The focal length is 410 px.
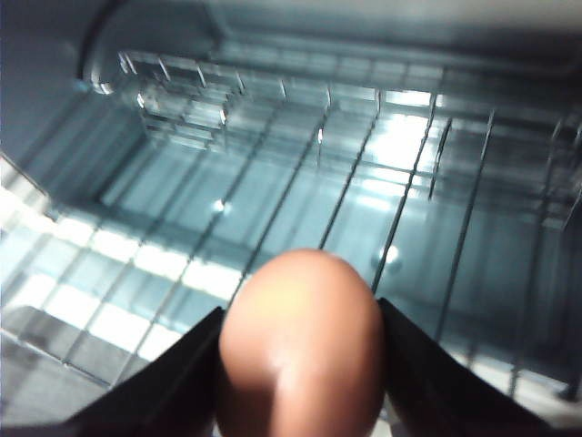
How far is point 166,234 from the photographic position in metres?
0.243

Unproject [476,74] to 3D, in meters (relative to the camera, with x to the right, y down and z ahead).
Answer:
(0.115, -0.092, 0.266)

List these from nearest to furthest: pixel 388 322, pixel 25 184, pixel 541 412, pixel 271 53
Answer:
pixel 388 322, pixel 541 412, pixel 25 184, pixel 271 53

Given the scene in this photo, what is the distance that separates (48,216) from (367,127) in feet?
0.627

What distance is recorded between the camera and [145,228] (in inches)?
9.70

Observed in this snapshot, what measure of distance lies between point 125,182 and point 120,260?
6.4 cm

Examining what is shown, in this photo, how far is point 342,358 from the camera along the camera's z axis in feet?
0.295

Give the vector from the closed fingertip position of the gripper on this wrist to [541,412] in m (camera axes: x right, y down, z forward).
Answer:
(0.094, 0.046, 0.036)

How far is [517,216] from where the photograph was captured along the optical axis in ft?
0.694

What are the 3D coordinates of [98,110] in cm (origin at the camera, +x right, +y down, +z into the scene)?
(-12.0, -6.4, 24.9)

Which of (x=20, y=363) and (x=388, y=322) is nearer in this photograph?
(x=388, y=322)

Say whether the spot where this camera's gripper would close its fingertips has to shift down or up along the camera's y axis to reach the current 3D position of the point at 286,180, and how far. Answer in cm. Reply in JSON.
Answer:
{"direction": "up", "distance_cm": 5.2}

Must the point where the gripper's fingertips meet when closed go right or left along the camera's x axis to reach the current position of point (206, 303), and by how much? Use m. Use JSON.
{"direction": "left", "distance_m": 0.047}

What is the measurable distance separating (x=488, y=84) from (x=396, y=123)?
0.230 feet

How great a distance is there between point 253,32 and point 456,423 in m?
0.296

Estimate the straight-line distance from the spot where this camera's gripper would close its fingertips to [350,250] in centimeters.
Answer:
9.9

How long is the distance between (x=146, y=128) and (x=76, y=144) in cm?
5.0

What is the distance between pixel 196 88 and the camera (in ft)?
0.875

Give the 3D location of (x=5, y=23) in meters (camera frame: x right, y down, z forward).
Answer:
(-0.137, -0.091, 0.190)

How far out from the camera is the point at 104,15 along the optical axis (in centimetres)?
23.5

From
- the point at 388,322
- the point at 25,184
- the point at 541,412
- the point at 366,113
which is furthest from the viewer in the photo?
the point at 366,113

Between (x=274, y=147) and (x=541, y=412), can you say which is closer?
(x=541, y=412)

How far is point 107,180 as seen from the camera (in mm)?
264

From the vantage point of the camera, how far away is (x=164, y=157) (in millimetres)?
275

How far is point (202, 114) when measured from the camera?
10.84 inches

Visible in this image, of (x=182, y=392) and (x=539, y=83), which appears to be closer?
(x=182, y=392)

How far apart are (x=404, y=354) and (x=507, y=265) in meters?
0.136
